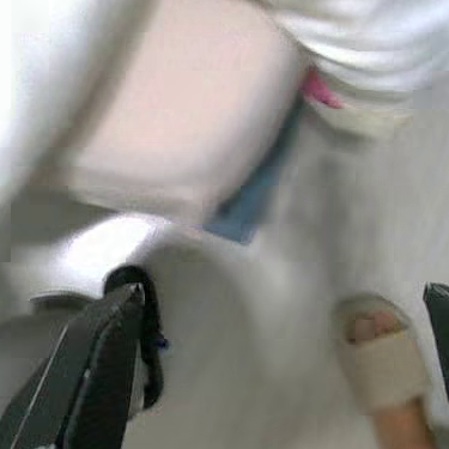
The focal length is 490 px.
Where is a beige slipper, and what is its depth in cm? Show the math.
Pixel: (386, 369)
Opposite edges: (362, 296), (396, 405)
Size in pixels = sqrt((396 - 362)^2 + (405 - 296)^2) = 114 px
Real size ≈ 15.9 cm
Distance = focal length * real size / size in pixels = 490 * 15.9 / 114 = 68.3 cm
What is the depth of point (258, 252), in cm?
70.7
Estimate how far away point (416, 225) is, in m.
0.746
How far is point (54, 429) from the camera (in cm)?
6.9
